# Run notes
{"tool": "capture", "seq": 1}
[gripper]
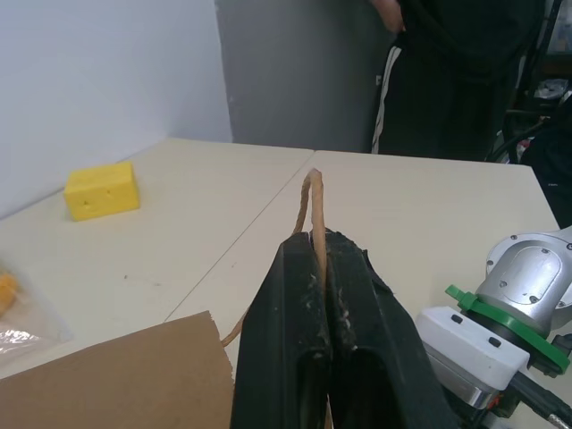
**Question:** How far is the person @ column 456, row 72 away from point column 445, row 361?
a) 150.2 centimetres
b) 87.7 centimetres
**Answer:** b)

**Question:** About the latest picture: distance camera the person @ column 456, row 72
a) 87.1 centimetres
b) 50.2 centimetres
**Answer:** a)

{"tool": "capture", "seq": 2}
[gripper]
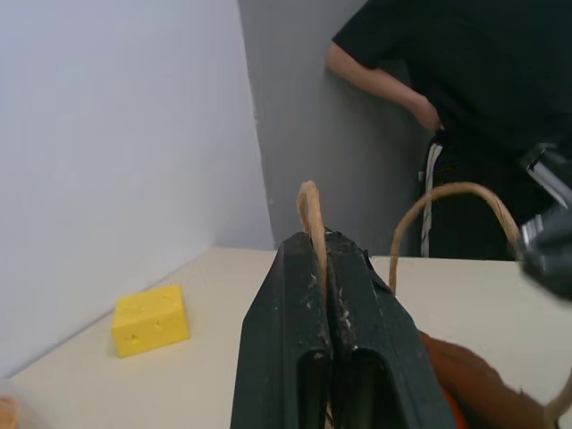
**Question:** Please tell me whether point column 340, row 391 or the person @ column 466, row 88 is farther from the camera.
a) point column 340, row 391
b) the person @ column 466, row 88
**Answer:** b)

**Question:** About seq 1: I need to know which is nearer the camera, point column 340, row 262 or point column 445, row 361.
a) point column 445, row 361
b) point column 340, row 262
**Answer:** b)

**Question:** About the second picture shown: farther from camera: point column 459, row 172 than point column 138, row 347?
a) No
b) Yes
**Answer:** b)

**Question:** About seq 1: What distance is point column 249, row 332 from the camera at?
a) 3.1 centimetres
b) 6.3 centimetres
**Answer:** b)

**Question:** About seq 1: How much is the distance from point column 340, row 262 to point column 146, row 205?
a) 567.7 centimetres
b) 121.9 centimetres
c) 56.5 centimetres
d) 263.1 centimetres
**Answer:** c)

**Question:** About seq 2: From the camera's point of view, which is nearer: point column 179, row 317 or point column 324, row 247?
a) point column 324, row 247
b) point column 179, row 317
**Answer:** a)

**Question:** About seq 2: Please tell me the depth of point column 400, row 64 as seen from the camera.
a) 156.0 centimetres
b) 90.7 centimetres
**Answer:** b)

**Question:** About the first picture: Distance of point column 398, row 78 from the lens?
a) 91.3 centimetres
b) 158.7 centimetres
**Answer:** a)

